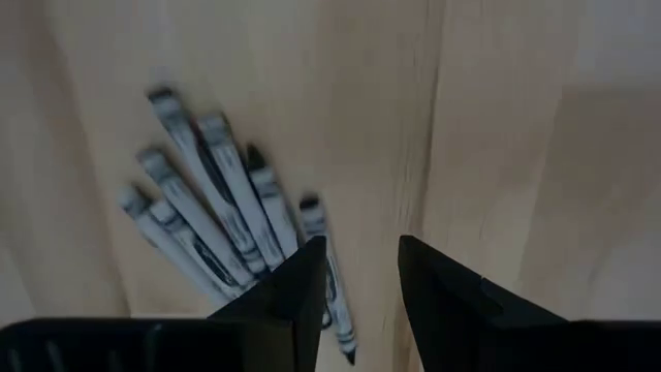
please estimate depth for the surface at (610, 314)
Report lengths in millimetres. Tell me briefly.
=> The distance from the camera to the surface at (610, 314) is 159mm.
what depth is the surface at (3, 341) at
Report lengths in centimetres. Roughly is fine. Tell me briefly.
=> The surface at (3, 341) has a depth from the camera of 4cm.
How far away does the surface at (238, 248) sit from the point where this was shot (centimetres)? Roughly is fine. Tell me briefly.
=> The camera sees the surface at (238, 248) at a depth of 14cm.
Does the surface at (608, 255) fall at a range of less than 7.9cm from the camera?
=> Nope
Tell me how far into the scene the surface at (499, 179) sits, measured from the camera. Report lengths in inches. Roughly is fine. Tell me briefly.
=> The camera is separated from the surface at (499, 179) by 5in.
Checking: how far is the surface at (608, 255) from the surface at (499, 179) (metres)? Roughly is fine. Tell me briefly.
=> From the surface at (608, 255) to the surface at (499, 179) it is 0.07m.
